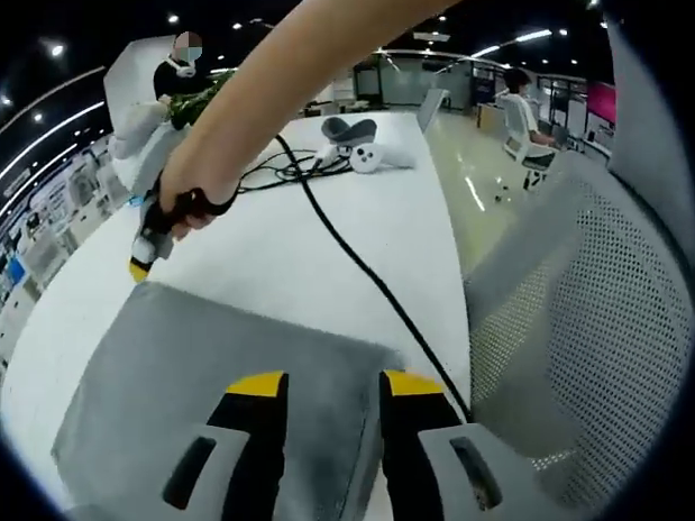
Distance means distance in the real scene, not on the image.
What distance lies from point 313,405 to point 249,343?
84 millimetres

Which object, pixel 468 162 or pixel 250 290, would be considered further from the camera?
pixel 468 162

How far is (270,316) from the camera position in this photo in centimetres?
21.8

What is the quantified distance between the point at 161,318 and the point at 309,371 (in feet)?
0.66

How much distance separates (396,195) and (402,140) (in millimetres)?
414

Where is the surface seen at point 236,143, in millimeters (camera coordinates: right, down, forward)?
(-71, -75, 127)

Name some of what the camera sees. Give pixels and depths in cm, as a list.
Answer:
- white bench (284,249): 29.7 cm

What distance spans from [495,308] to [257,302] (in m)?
0.23

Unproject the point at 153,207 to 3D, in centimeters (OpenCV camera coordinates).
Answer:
(-17.2, -4.9, 15.6)

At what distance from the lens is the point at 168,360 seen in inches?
6.91

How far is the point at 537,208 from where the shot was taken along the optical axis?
0.15 metres

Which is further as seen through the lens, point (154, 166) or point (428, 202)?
point (428, 202)

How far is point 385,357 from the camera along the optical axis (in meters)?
0.18

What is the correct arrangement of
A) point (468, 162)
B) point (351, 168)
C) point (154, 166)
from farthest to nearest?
point (468, 162) > point (351, 168) > point (154, 166)

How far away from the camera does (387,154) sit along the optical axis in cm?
45.4

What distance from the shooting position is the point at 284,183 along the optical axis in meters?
0.47

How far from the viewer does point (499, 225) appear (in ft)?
5.90

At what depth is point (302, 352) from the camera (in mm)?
187
